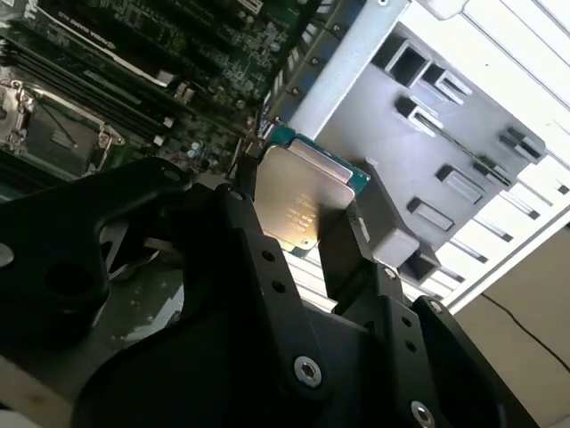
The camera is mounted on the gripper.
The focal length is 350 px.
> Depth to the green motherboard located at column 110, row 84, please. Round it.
31 cm
